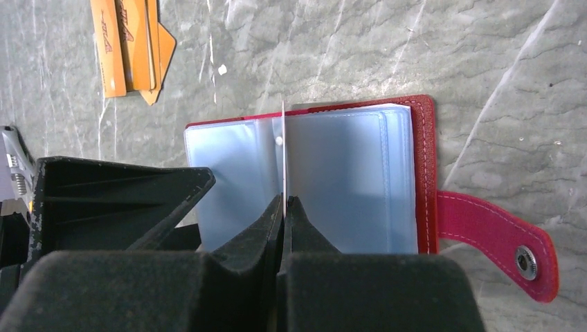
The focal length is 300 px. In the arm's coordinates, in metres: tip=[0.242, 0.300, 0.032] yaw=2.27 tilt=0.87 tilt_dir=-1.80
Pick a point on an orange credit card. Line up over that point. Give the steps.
Orange credit card: at (131, 30)
Spot straight below the gripper: (307, 193)
Gap right in the picture ~ -0.152 m
Gap up in the picture ~ 0.100 m
Picture right, in the arm's axes = (cos(yaw), sin(yaw)) = (cos(2.27), sin(2.27)) = (-0.644, 0.765)
Picture up, in the arm's axes = (-sin(yaw), cos(yaw)) = (-0.765, -0.644)
Move = gap right * picture right + gap up * picture up = -0.152 * (-0.644, 0.765) + 0.100 * (-0.765, -0.644) = (0.021, -0.181) m
Goal = tip + move = (0.242, 0.300) + (0.021, -0.181) = (0.263, 0.119) m
Length of the move = sqrt(0.021**2 + (-0.181)**2) = 0.182 m
Lined up before moving (within 0.02 m)? 0.182 >= 0.02, so no
